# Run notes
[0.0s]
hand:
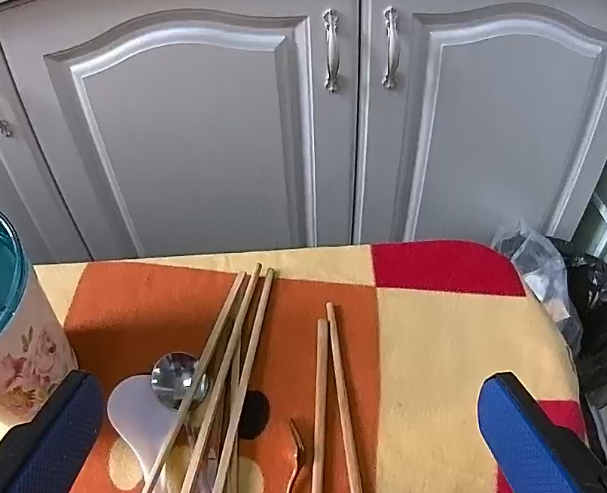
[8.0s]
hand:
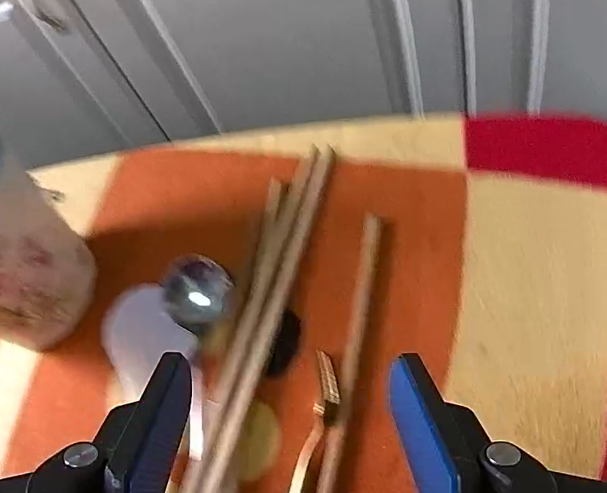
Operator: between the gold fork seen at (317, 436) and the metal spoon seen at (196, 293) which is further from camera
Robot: The metal spoon, by depth.
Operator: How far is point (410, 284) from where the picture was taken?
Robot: Maybe 0.232 metres.
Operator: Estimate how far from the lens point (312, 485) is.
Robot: The depth is 0.193 metres.
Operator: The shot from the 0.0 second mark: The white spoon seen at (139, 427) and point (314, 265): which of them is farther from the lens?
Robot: point (314, 265)
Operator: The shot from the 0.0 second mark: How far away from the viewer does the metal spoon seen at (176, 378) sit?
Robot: 0.302 metres.
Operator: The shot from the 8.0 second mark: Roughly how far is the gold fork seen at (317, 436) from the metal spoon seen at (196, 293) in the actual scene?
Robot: Approximately 0.098 metres.
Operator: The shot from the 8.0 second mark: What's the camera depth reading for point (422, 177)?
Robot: I'd say 0.262 metres.
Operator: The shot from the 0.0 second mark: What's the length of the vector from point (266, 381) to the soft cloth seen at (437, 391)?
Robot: roughly 0.123 metres
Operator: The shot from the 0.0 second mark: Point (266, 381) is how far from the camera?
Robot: Roughly 0.322 metres from the viewpoint.
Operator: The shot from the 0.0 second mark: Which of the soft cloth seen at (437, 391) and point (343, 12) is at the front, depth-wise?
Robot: Going with the soft cloth seen at (437, 391).
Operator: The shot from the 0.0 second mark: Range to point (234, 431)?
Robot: The camera is 0.284 metres from point (234, 431).
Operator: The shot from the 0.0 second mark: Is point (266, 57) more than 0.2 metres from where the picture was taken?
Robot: Yes.
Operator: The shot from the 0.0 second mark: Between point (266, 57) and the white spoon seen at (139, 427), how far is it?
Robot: I'd say 0.422 metres.
